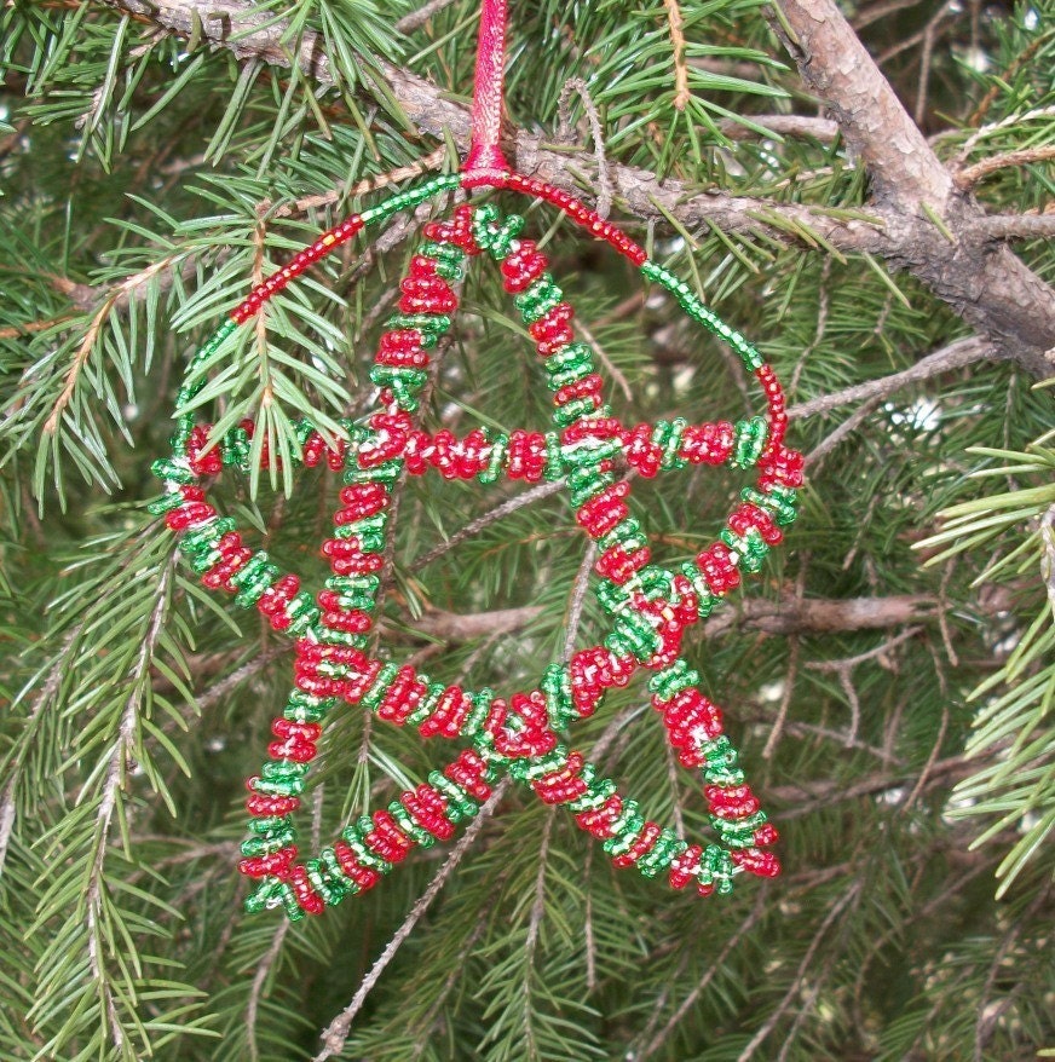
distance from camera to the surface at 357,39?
30.2 cm

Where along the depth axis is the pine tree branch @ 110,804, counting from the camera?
31.7 cm

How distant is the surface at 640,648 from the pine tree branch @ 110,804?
11.1 cm

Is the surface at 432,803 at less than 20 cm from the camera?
no

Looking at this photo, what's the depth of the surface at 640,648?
34.0 cm

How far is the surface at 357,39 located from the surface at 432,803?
15.6 cm

